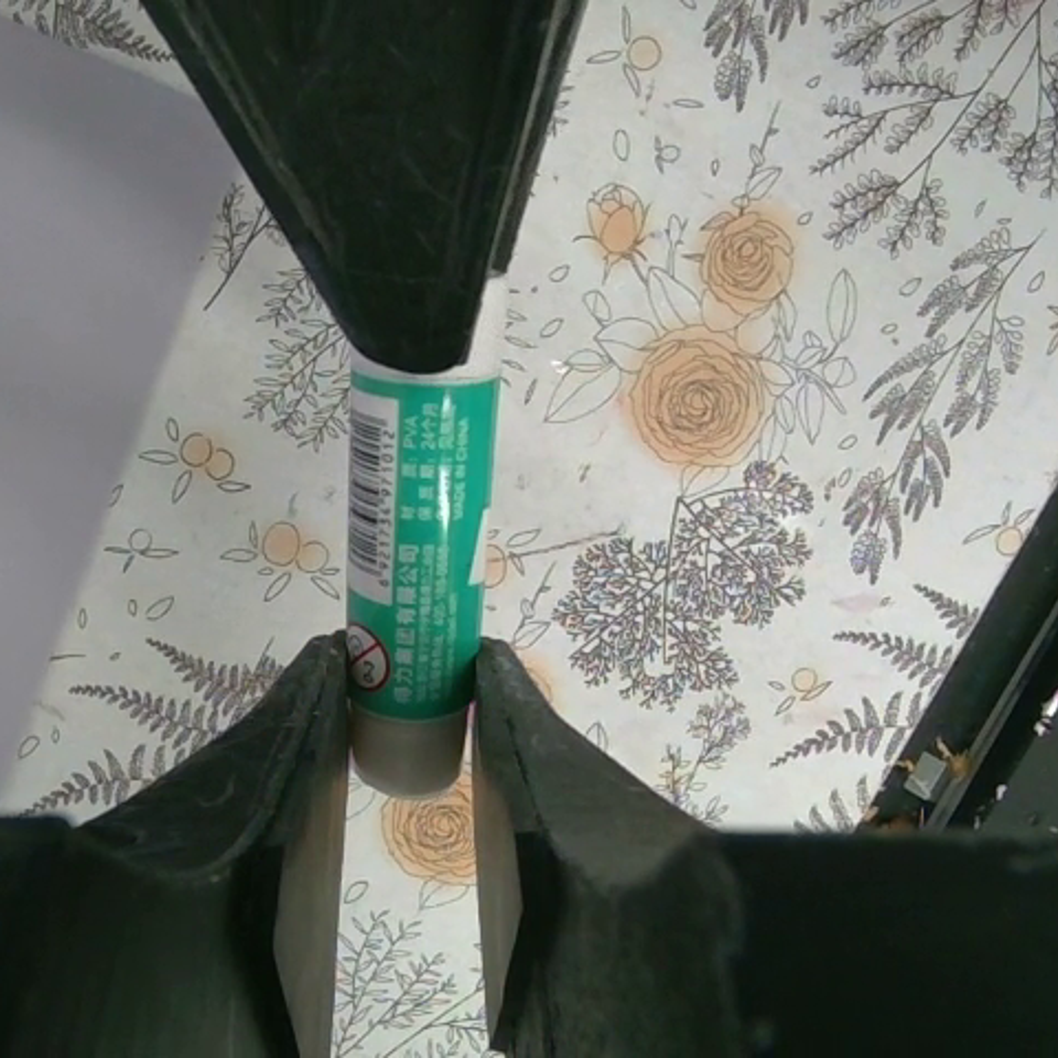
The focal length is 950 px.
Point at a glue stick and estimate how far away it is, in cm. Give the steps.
Location: (424, 417)
Edges: (350, 531), (482, 540)
Size in pixels = sqrt((482 - 350)^2 + (540 - 531)^2) = 132 px
Real size ≈ 1.7 cm
Depth = focal length * real size / size in pixels = 950 * 1.7 / 132 = 12.2 cm
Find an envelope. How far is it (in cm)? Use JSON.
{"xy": [20, 177], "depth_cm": 26.8}
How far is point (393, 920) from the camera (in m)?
0.293
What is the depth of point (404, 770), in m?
0.137
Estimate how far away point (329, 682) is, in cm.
12.0
